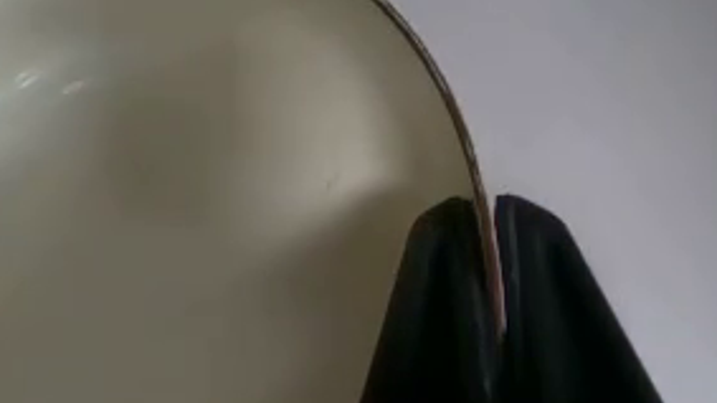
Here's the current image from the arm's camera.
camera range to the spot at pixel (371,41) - 13.4 centimeters
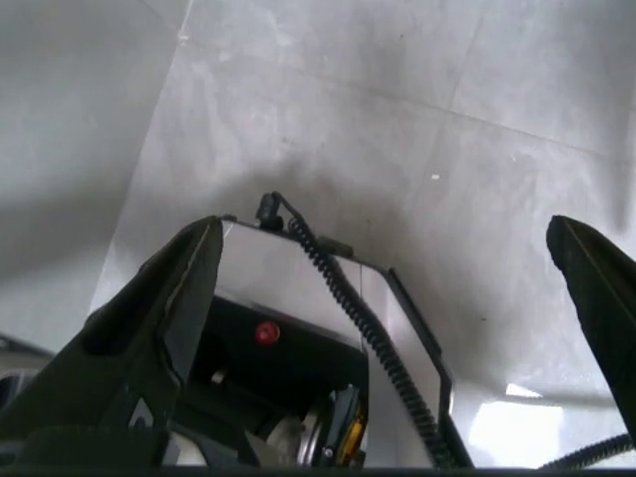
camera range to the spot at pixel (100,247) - 92.8 centimeters
